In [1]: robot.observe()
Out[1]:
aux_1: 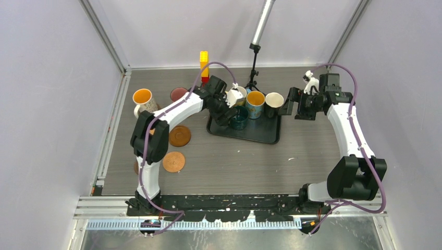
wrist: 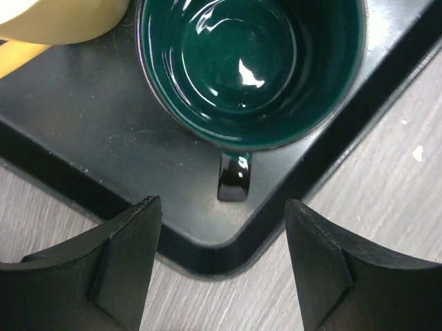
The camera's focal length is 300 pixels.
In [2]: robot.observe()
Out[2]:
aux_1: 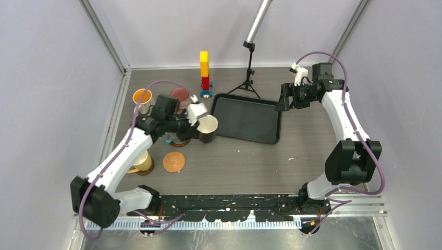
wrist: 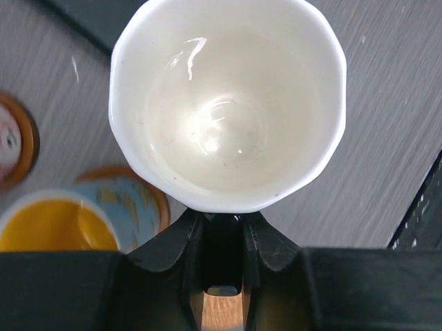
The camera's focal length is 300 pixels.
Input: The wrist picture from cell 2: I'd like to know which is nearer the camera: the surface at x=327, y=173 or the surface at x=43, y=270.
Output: The surface at x=43, y=270.
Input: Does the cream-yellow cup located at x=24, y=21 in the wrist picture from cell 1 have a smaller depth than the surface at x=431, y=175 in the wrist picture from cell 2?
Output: Yes.
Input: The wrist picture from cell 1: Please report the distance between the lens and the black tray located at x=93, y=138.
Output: Around 0.21 metres.
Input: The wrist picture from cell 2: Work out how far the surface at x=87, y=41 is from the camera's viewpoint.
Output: Around 0.30 metres.
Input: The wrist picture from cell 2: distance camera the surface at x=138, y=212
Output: Around 0.24 metres.
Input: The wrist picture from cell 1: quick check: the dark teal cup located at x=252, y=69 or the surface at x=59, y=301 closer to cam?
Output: The surface at x=59, y=301.
